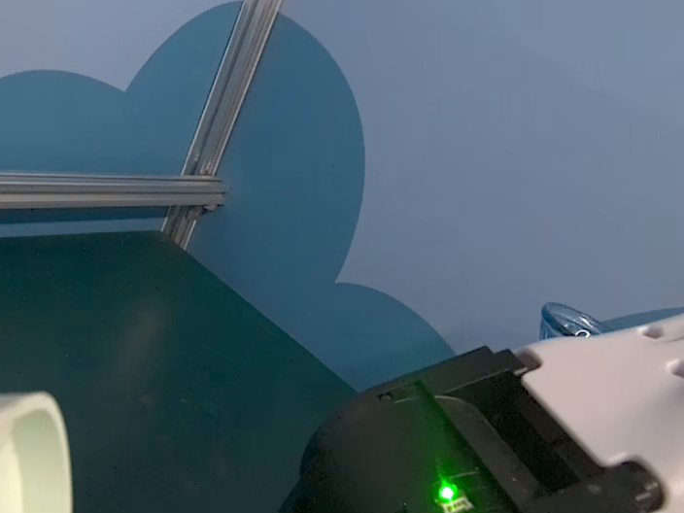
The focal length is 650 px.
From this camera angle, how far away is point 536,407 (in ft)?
0.641

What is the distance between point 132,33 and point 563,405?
27.25 inches

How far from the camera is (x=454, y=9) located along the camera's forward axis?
0.802 m

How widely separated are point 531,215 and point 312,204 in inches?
10.45

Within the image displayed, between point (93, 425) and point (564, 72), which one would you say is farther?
point (564, 72)

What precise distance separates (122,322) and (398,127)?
1.297 ft

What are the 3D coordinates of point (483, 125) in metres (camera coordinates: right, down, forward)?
(0.143, -0.128, 0.799)

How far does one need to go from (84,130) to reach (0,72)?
0.442ft

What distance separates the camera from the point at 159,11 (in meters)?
0.769

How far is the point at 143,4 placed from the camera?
745 millimetres

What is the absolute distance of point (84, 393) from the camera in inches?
21.59

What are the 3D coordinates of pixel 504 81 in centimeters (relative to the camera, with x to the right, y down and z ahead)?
(16.1, -16.9, 78.8)

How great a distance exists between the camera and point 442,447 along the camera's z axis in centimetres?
18.3

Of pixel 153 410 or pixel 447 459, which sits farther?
pixel 153 410

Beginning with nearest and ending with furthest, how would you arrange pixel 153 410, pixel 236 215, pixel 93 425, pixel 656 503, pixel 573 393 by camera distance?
pixel 656 503 < pixel 573 393 < pixel 93 425 < pixel 153 410 < pixel 236 215

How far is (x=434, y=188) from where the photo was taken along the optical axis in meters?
0.827

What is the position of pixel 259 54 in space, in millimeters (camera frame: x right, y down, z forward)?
(-120, -245, 900)

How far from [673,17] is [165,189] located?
56.1 cm

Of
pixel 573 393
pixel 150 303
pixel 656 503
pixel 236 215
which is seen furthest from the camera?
pixel 236 215

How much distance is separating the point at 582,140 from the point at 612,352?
0.584 m

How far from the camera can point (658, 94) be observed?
734 mm

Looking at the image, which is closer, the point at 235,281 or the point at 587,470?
the point at 587,470

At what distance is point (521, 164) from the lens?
0.788 m
